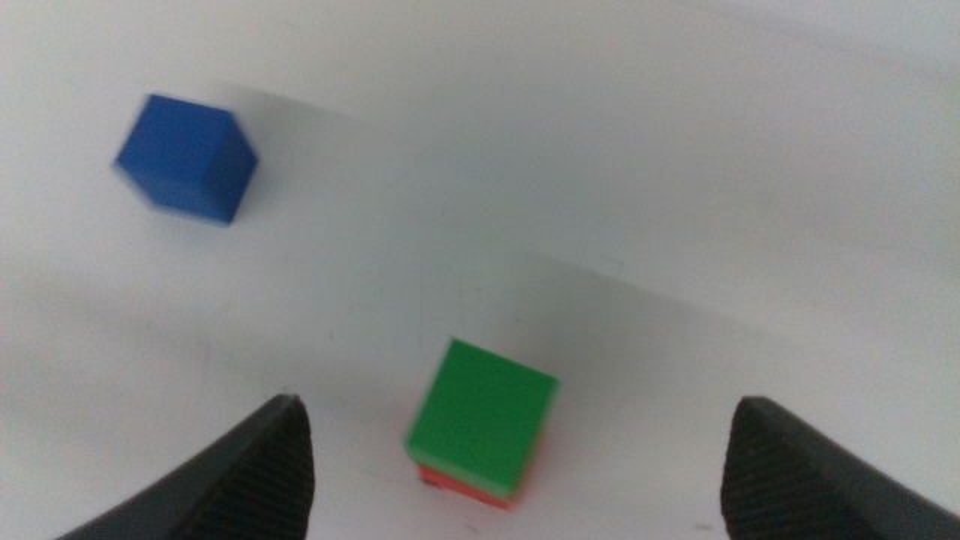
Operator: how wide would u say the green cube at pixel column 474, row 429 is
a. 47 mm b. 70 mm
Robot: a.
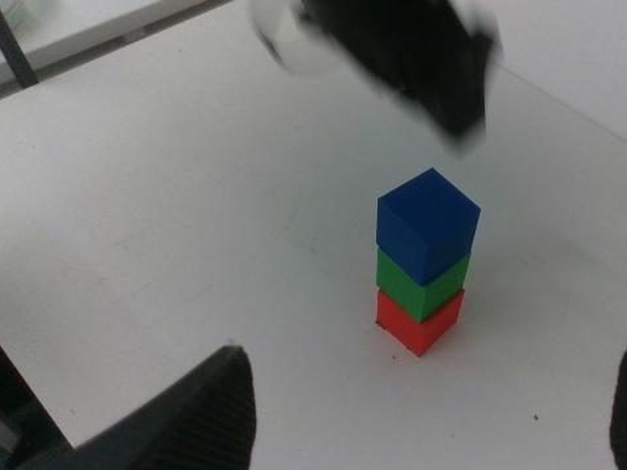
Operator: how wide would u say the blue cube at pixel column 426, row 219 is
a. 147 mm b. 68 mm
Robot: b.
